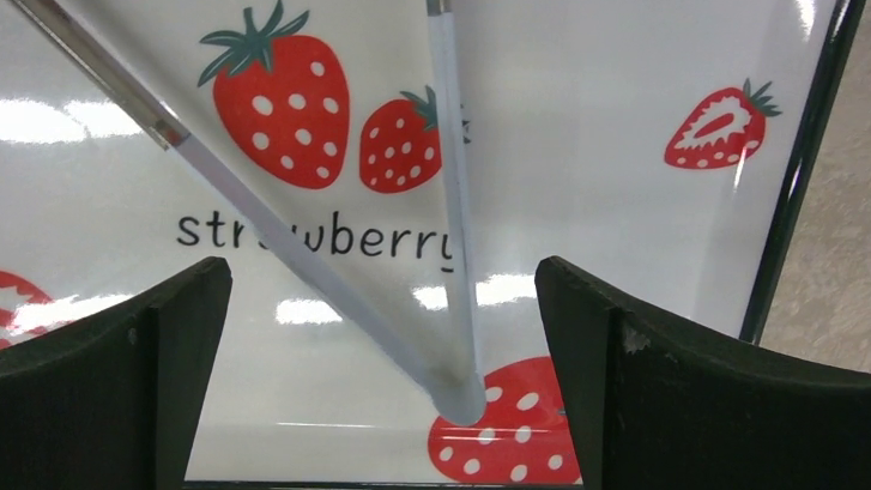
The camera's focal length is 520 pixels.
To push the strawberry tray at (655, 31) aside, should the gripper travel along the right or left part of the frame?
right
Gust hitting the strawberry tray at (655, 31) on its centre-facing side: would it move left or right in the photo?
right
